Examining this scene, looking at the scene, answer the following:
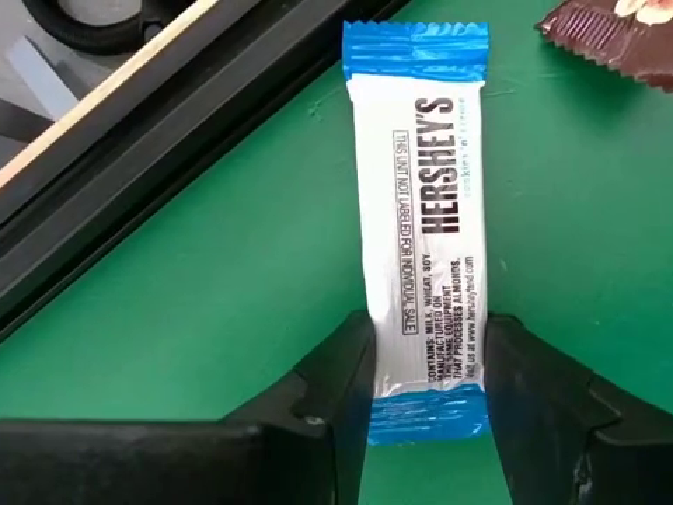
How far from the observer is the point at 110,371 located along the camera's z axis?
4.72 inches

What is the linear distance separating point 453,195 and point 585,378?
0.045m

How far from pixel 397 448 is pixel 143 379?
0.066m

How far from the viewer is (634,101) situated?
103 millimetres

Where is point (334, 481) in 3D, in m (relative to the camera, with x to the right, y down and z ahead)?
(0.000, 0.033, 0.064)

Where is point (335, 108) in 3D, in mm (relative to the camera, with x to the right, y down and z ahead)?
(0, -36, 114)

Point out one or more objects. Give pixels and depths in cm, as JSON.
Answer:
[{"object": "dark brown candy", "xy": [649, 34], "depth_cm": 8.8}, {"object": "black frame rail", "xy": [131, 126], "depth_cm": 10.8}, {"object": "blue-white candy bar", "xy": [421, 211], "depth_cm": 9.6}]

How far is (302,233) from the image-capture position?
114 millimetres

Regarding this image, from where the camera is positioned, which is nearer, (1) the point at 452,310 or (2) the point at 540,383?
(2) the point at 540,383

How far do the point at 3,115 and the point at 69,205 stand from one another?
0.673m

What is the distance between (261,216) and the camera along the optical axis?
0.115 m

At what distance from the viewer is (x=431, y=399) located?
0.098 meters

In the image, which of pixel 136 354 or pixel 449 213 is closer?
pixel 449 213

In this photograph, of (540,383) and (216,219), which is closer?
(540,383)

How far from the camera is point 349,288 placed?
0.112 meters

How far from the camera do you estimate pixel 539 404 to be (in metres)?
0.067

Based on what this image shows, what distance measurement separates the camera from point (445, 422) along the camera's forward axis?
0.324 feet

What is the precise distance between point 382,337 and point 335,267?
2.3cm
